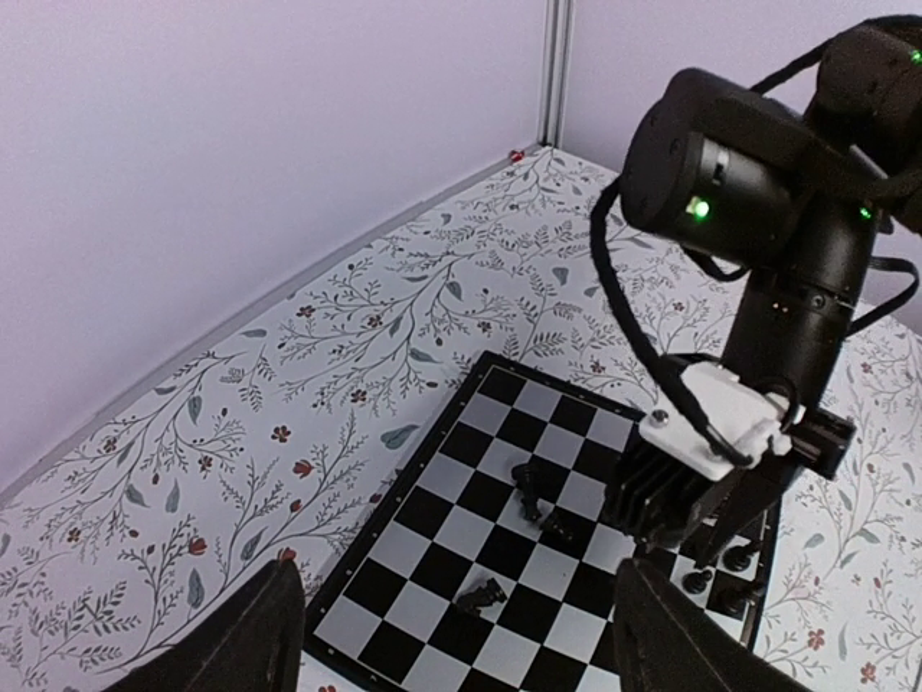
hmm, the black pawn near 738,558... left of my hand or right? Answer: Right.
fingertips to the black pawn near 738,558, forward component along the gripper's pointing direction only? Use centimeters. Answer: Approx. 12.8 cm.
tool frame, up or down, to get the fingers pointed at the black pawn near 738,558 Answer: Down.
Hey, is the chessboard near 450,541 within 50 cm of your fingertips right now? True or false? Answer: True.
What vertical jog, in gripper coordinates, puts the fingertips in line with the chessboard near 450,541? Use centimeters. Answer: Down 16.8 cm.
